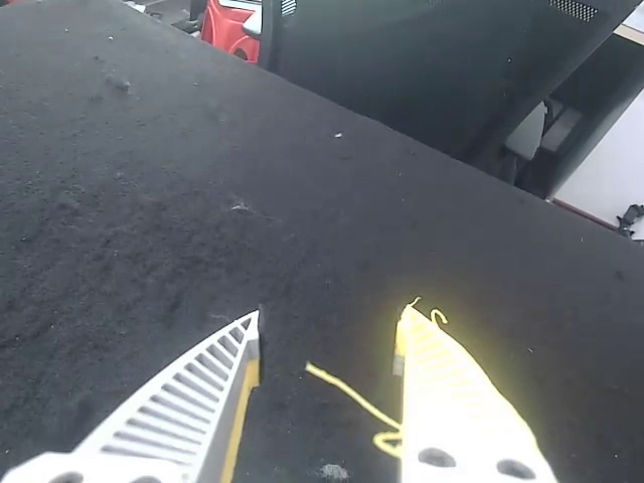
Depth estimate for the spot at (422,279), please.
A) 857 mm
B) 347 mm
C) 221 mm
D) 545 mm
B) 347 mm
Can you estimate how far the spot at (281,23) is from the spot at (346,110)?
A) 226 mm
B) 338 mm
B) 338 mm
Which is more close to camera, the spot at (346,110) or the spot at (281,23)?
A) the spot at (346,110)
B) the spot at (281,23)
A) the spot at (346,110)
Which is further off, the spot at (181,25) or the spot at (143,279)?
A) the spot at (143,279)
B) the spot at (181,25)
B) the spot at (181,25)
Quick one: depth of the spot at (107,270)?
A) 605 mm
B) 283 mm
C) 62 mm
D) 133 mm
B) 283 mm
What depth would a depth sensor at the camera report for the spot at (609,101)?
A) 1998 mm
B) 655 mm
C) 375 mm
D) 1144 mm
D) 1144 mm
